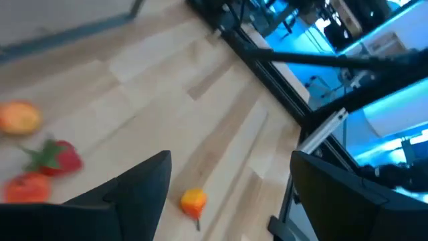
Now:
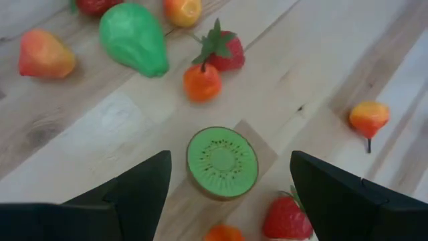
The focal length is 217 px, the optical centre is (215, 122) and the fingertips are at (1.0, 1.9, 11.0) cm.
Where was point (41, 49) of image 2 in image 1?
out of view
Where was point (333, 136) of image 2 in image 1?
[168, 222]
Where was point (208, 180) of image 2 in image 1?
out of view
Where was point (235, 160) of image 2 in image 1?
out of view
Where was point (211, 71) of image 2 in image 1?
[34, 183]
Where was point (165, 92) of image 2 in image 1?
out of view
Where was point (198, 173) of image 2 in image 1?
out of view
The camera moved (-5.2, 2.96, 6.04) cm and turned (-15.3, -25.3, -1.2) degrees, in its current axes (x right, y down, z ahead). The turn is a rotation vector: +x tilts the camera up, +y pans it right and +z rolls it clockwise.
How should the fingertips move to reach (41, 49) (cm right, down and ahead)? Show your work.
In image 1: out of view, so can't triangulate
Depth by eye ≈ 13.7 cm
Right of the camera = (x - centre x) × depth / focal length = (41 - 215) × 13.7 / 217 = -11.0 cm
Down from the camera = (y - centre y) × depth / focal length = (49 - 122) × 13.7 / 217 = -4.6 cm
Offset = (right, down, depth) - fingertips = (-11.0, -4.6, 13.7) - (1.0, 1.9, 11.0) = (-12.0, -6.5, 2.7) cm
Between the fingers? no
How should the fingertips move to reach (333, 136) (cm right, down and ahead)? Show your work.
In image 1: (168, 222)
Lens distortion: small
With the camera's turn undone = (168, 222) rotated by (15.3, 25.3, 1.2) degrees = (264, 158)
Disparity in x = 264 - 333 = -69 px
Pixels from centre = 264 - 215 = 49 px
Depth = (focal length × move right - pixels from centre × move ahead) / disparity = (217 × (-5.2) - 49 × 6.04) / (-69) = (-1128.4 - 295.96) / (-69) = -1424.36 / (-69) = 20.6 cm
Right of the camera = (x - centre x) × depth / focal length = (333 - 215) × 20.6 / 217 = 11.2 cm
Down from the camera = (y - centre y) × depth / focal length = (136 - 122) × 20.6 / 217 = 1.3 cm
Offset = (right, down, depth) - fingertips = (11.2, 1.3, 20.6) - (1.0, 1.9, 11.0) = (10.2, -0.6, 9.6) cm
Between the fingers? no
